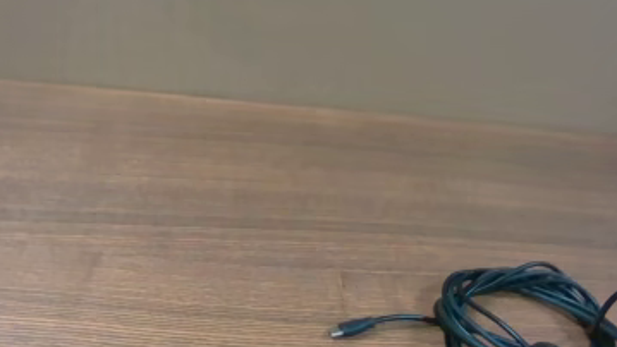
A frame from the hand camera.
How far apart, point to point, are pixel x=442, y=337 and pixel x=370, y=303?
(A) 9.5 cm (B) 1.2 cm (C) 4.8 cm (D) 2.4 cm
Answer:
(C) 4.8 cm
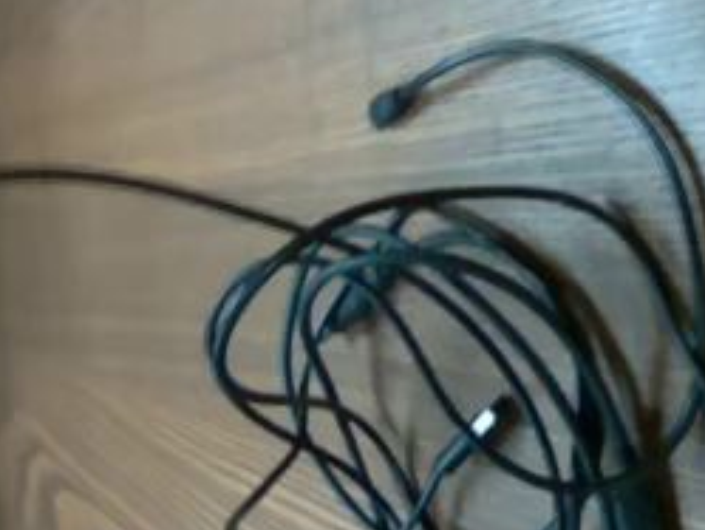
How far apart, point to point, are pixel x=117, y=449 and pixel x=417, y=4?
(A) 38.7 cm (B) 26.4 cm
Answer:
(A) 38.7 cm
